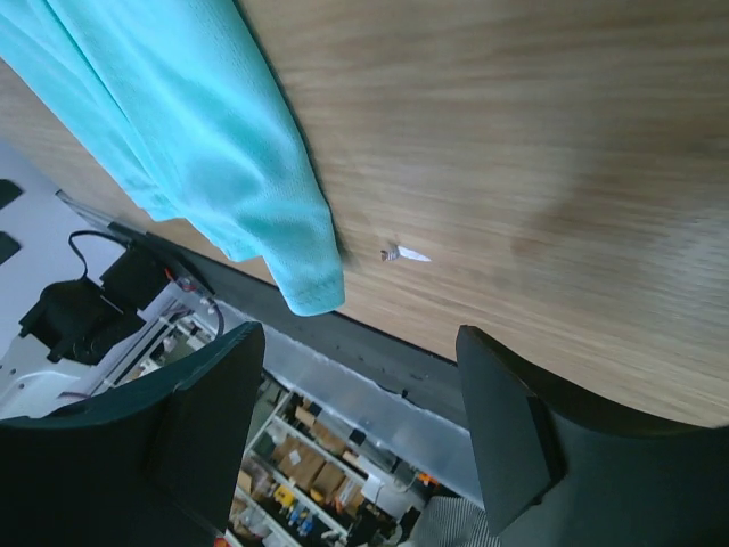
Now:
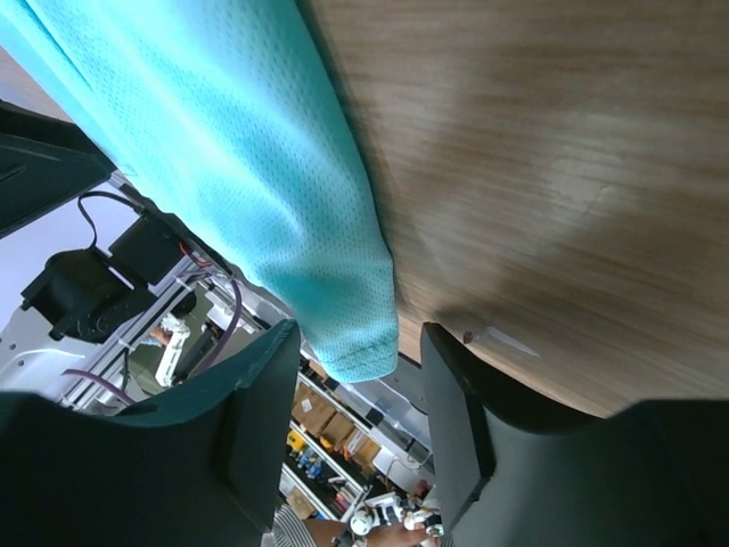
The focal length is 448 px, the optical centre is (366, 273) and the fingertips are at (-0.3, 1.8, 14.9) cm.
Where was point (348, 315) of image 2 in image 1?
[301, 252]
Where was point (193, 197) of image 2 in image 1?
[186, 180]
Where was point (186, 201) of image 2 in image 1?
[181, 185]
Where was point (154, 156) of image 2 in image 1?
[159, 152]
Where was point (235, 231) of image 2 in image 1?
[221, 195]
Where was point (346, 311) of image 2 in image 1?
[300, 249]
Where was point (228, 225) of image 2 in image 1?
[215, 191]
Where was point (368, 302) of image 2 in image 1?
[315, 242]
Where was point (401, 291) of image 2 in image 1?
[340, 239]
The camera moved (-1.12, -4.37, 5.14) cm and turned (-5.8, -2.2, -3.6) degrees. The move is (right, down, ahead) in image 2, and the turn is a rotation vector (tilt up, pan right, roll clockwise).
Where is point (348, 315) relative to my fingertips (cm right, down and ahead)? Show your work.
Same point in image 1: (301, 252)
Lens distortion: small
Without the rotation = (301, 252) rotated by (5.8, 2.2, 3.6) degrees = (321, 203)
Shift in y = 203 - 315 = -112 px
Pixels from centre = 203 - 273 = -70 px
Depth = (focal length * move down - pixels from centre * move ahead) / shift = (448 * (-4.37) - (-70) * 5.14) / (-112) = (-1957.76 - (-359.8)) / (-112) = -1597.96 / (-112) = 14.3 cm
Right of the camera = (x - centre x) * depth / focal length = (348 - 366) * 14.3 / 448 = -0.6 cm
Down from the camera = (y - centre y) * depth / focal length = (315 - 273) * 14.3 / 448 = 1.3 cm
From the fingertips = (right, down, depth) - fingertips = (-0.6, 1.3, 14.3) - (-0.3, 1.8, 14.9) = (-0.3, -0.5, -0.6) cm
Between the fingers? yes
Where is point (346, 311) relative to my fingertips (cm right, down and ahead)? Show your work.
Same point in image 1: (300, 249)
Lens distortion: small
Without the rotation = (300, 249) rotated by (5.8, 2.2, 3.6) degrees = (320, 200)
Shift in y = 200 - 311 = -111 px
Pixels from centre = 200 - 273 = -73 px
Depth = (focal length * move down - pixels from centre * move ahead) / shift = (448 * (-4.37) - (-73) * 5.14) / (-111) = (-1957.76 - (-375.22)) / (-111) = -1582.54 / (-111) = 14.3 cm
Right of the camera = (x - centre x) * depth / focal length = (346 - 366) * 14.3 / 448 = -0.6 cm
Down from the camera = (y - centre y) * depth / focal length = (311 - 273) * 14.3 / 448 = 1.2 cm
From the fingertips = (right, down, depth) - fingertips = (-0.6, 1.2, 14.3) - (-0.3, 1.8, 14.9) = (-0.3, -0.6, -0.6) cm
Between the fingers? yes
